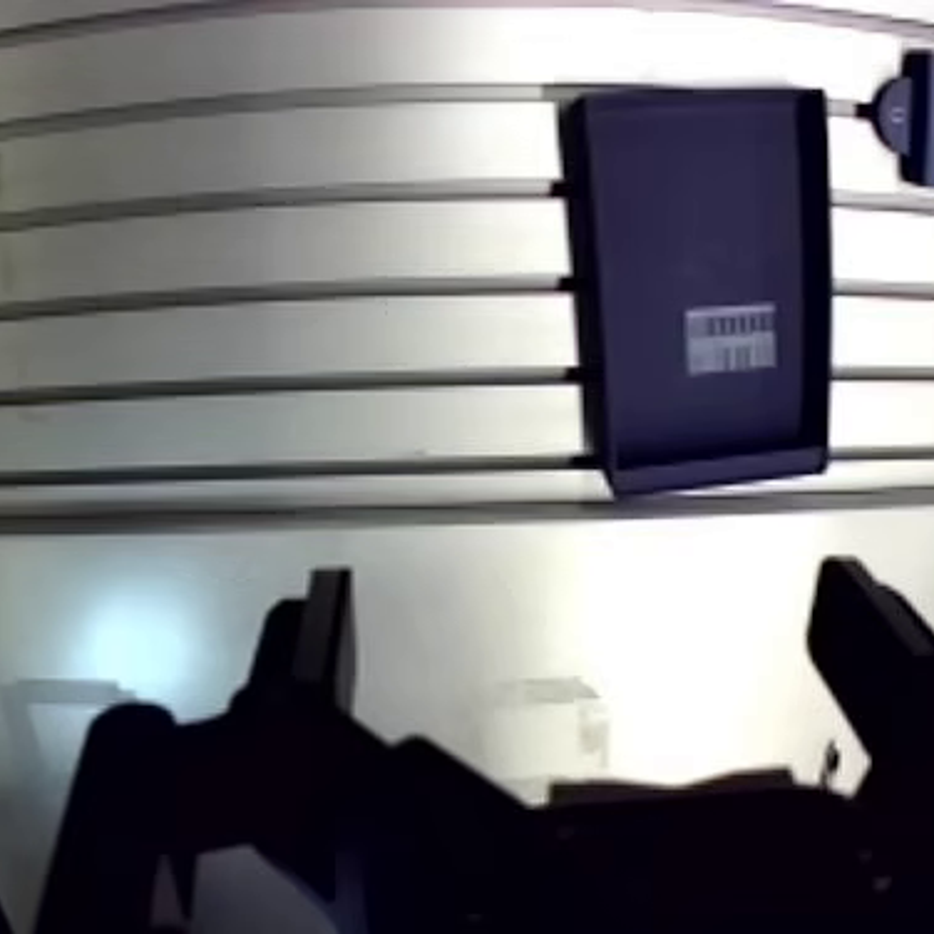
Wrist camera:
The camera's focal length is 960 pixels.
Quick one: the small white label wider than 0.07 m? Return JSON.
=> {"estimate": false}
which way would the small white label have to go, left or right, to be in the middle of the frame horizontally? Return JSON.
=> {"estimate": "left"}
